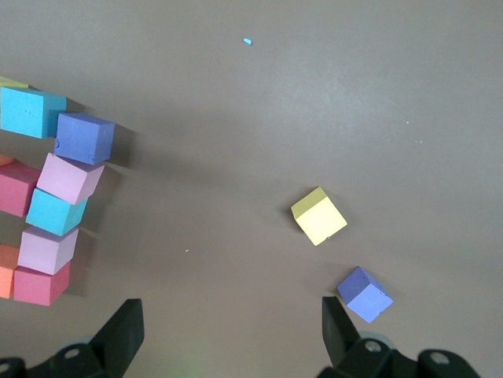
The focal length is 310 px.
With depth held fixed, what translation aligns the gripper with the blue block at (x=30, y=110)?
A) left by 0.305 m and up by 0.141 m
B) left by 0.305 m and down by 0.141 m
C) right by 0.305 m and down by 0.141 m
D) right by 0.305 m and up by 0.141 m
A) left by 0.305 m and up by 0.141 m
What's the distance from my viewpoint to the pink block at (x=71, y=180)?
A) 0.819 m
B) 0.458 m
C) 0.256 m
D) 1.465 m
B) 0.458 m
How far away is the blue foam cube at (x=364, y=294) from the hand's fingertips?
A) 0.425 m
B) 0.663 m
C) 1.033 m
D) 0.273 m
A) 0.425 m
